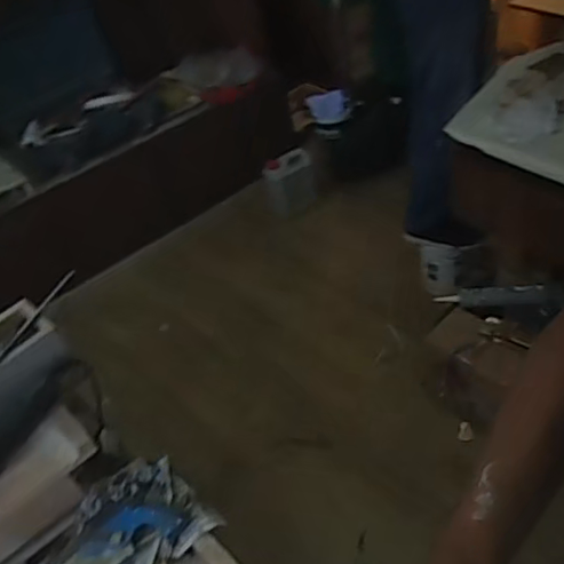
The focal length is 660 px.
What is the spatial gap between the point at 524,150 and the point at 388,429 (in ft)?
3.159

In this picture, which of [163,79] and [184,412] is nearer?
[184,412]

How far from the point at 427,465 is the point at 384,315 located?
2.034 ft

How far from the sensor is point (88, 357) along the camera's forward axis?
2131mm

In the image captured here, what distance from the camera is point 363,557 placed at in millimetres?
1565

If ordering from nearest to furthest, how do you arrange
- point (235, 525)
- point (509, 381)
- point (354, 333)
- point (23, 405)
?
point (23, 405) → point (509, 381) → point (235, 525) → point (354, 333)

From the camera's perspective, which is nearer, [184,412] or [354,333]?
[184,412]

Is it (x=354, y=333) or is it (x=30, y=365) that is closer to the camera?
(x=30, y=365)

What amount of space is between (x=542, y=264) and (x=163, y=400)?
48.42 inches

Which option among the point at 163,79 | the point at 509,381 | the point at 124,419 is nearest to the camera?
the point at 509,381

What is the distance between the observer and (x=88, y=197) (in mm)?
2477

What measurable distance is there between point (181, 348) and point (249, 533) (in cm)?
68.3

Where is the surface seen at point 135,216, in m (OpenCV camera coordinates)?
(-0.534, -0.243, 2.582)

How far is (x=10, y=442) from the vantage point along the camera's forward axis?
50.86 inches

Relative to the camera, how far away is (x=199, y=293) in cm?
233.8

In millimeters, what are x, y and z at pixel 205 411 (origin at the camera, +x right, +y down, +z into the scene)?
(-220, 385, 2017)

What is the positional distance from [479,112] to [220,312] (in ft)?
4.007

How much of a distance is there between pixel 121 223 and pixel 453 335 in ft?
4.459

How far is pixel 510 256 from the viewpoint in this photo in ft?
6.462

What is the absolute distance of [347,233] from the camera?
7.620ft

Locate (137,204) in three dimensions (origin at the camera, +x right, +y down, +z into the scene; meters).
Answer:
(-0.525, -0.289, 2.580)

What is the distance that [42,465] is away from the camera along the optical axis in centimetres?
128.2

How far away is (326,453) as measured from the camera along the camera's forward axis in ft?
6.177
